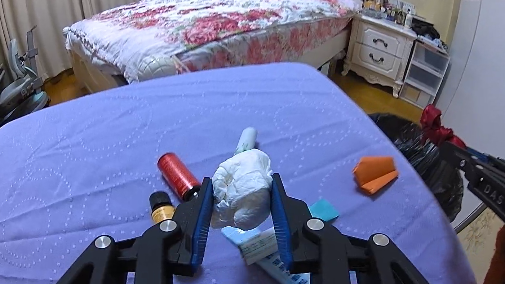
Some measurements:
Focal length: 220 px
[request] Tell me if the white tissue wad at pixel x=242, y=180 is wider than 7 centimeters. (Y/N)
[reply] N
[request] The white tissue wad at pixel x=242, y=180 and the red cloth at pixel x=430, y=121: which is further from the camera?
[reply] The red cloth lies farther out.
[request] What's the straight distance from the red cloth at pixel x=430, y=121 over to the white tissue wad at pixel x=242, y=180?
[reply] They're about 19.8 centimeters apart.
